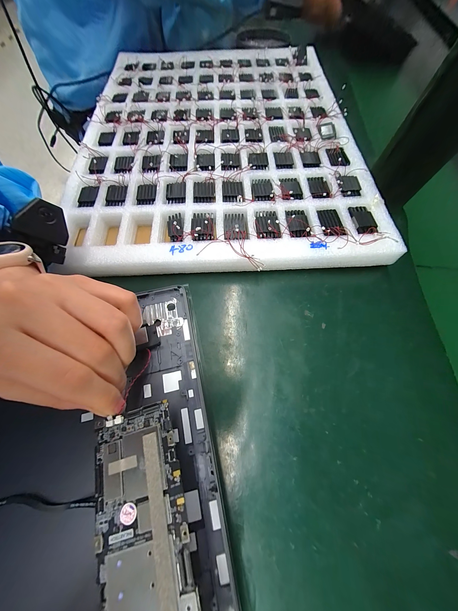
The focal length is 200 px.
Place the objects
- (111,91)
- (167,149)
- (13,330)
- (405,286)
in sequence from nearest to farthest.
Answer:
(13,330), (405,286), (167,149), (111,91)

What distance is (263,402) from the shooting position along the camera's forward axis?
6.85 inches

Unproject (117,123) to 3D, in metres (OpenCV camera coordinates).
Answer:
(-0.162, -0.264, 0.287)

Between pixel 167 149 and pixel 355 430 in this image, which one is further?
pixel 167 149

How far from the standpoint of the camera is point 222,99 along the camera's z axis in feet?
1.043

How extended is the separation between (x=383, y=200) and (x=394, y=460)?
257 mm

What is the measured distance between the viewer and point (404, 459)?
6.21 inches

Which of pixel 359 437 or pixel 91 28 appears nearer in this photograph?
pixel 359 437

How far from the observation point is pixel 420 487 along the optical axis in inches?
5.94

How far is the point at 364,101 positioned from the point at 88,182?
771mm

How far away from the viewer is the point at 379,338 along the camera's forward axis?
7.79 inches

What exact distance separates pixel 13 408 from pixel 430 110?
1.460 ft

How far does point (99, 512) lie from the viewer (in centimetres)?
9.8

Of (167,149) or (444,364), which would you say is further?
(167,149)

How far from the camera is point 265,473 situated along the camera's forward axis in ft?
0.507

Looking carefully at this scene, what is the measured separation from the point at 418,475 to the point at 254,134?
1.345 feet

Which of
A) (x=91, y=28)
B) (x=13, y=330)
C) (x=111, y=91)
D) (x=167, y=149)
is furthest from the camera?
(x=91, y=28)

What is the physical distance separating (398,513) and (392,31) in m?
0.796

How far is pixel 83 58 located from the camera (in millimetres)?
458

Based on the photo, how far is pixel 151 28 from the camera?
516mm

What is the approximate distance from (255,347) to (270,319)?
0.033m

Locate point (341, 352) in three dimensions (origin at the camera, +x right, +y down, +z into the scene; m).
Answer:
(0.110, 0.046, 0.193)

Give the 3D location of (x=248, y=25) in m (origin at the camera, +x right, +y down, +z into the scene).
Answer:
(0.043, -0.620, 0.437)
